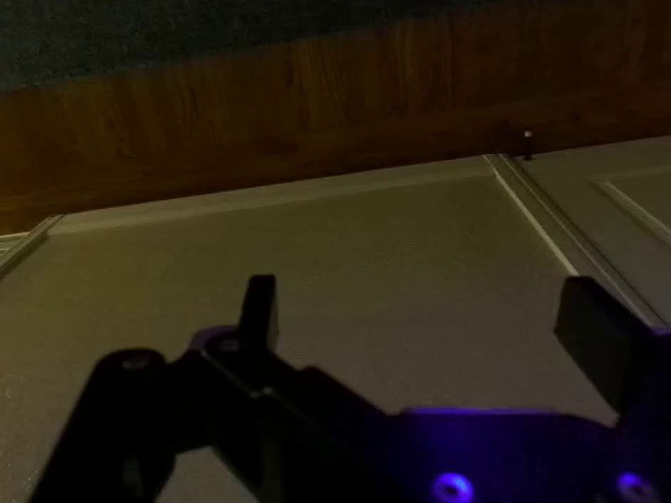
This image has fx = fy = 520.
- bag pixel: no bag in this image
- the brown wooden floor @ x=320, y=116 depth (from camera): 4.2 ft
